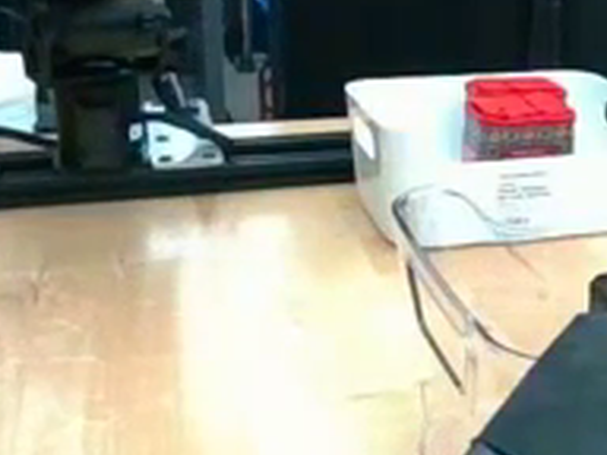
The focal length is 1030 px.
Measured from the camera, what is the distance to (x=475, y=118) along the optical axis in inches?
26.27

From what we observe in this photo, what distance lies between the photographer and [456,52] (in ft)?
5.130

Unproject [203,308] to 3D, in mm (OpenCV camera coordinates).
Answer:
(-51, 44, 588)

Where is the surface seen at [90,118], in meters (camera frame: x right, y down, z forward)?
(-0.142, -0.077, 0.750)

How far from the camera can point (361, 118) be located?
0.678 metres

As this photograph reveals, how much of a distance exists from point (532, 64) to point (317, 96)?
395 mm

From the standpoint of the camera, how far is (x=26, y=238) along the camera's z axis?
69.8cm

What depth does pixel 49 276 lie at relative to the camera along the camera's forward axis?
641 millimetres

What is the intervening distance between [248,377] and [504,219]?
240 millimetres

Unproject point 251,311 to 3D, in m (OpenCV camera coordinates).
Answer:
(-0.025, 0.045, 0.581)

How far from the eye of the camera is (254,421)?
0.475 m

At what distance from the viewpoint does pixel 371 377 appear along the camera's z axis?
0.505 meters

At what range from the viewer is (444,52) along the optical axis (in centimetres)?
157.5

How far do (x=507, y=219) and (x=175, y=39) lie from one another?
0.263 metres

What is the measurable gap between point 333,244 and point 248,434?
0.227 metres

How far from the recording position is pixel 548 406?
3.09 inches
